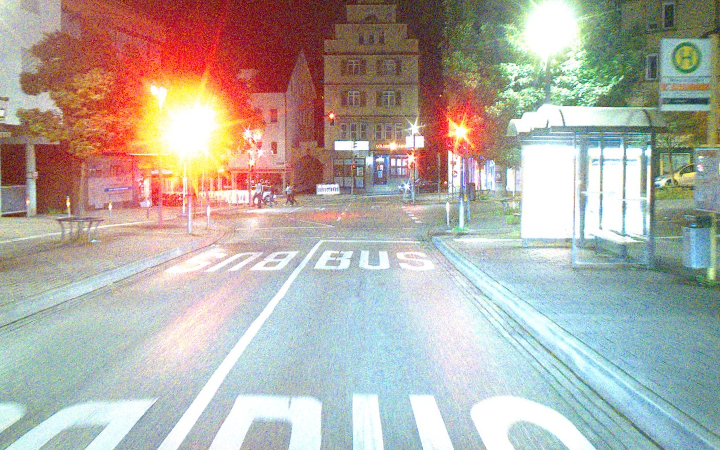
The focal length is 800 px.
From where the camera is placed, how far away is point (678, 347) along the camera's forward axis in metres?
6.84

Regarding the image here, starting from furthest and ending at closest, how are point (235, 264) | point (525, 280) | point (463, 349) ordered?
point (235, 264) > point (525, 280) > point (463, 349)

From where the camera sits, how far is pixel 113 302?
1113 centimetres

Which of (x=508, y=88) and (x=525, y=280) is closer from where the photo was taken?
(x=525, y=280)

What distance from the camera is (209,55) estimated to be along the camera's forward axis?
51.0 metres

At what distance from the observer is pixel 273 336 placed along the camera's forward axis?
8160mm

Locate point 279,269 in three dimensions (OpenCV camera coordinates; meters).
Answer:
(-1.46, 0.77, 14.63)

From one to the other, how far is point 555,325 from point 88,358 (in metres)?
4.44

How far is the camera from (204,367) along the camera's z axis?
22.3 feet

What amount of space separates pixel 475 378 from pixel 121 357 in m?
3.24

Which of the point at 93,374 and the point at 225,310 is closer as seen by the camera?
the point at 93,374

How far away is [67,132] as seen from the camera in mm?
20097

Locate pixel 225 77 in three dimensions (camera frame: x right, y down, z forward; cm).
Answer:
(-898, -938, 5353)

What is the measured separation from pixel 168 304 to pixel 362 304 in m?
2.58

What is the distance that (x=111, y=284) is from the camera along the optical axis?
13.2 metres

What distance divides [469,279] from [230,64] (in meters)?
41.9

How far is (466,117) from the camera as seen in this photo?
2252 cm

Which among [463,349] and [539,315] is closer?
[463,349]

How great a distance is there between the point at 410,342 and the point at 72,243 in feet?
46.3

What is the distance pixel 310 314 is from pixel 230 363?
286 cm

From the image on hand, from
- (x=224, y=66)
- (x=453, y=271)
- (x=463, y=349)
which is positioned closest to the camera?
(x=463, y=349)

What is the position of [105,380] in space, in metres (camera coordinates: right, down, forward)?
(-2.01, 1.17, 6.46)

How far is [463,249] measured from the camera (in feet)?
55.3
